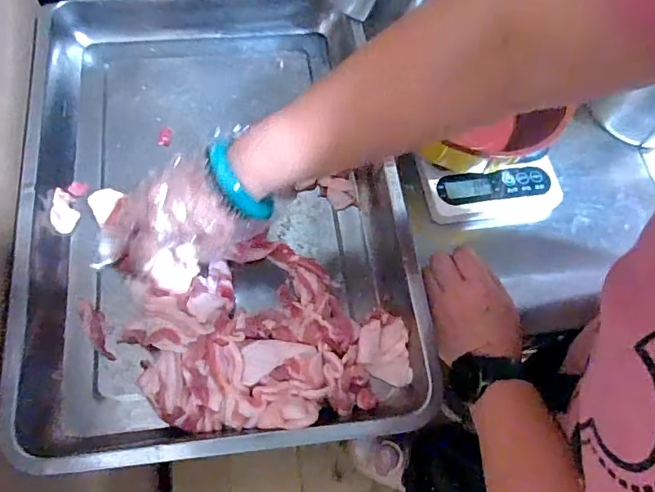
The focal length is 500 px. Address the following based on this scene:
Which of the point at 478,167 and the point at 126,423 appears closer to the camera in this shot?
the point at 126,423

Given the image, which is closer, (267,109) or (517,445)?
(517,445)

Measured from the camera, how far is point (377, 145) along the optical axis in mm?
350

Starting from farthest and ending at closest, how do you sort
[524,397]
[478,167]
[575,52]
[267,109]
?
[267,109] > [478,167] > [524,397] > [575,52]

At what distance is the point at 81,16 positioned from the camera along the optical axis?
54.8 cm

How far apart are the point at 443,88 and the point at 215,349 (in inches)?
10.11

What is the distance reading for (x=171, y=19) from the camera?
573mm

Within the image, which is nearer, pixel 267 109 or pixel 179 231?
pixel 179 231

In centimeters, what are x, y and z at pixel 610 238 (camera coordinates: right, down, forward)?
(28.7, -0.7, 52.5)

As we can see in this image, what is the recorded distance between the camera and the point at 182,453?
356 mm

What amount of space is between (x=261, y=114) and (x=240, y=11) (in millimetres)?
126

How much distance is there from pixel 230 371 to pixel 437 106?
0.249 m

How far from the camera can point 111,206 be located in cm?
47.5

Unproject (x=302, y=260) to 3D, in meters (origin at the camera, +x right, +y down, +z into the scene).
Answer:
(-0.025, 0.014, 0.468)

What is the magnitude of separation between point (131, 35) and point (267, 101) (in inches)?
7.02

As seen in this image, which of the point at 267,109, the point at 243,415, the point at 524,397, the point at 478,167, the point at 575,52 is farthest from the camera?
the point at 267,109

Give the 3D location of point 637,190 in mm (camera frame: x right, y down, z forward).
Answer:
(334, -60, 561)

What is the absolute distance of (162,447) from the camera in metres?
0.358

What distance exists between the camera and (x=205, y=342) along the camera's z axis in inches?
15.65

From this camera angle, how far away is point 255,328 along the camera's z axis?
41.7 centimetres

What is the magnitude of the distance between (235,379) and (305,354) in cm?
6.1

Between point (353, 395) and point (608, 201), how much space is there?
34.9 centimetres

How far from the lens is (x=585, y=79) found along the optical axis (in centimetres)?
28.0
